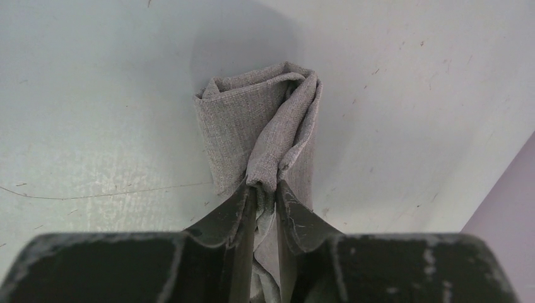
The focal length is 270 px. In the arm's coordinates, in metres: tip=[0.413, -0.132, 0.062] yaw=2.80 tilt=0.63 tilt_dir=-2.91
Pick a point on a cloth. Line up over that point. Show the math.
Cloth: at (257, 105)
Spot straight below the gripper: (240, 158)
Gap right in the picture ≈ 0.013 m
Gap up in the picture ≈ 0.033 m
Picture right, in the arm's axes = (cos(yaw), sin(yaw)) = (cos(2.80), sin(2.80)) = (-0.942, 0.335)
Picture up, in the arm's axes = (-sin(yaw), cos(yaw)) = (-0.335, -0.942)
Move = gap right × picture right + gap up × picture up = 0.013 × (-0.942, 0.335) + 0.033 × (-0.335, -0.942) = (-0.023, -0.027) m
Goal = tip + move = (0.413, -0.132) + (-0.023, -0.027) = (0.390, -0.159) m
Distance to move = √((-0.023)² + (-0.027)²) = 0.035 m
Already lined up (within 0.02 m)? 0.035 ≥ 0.02, so no
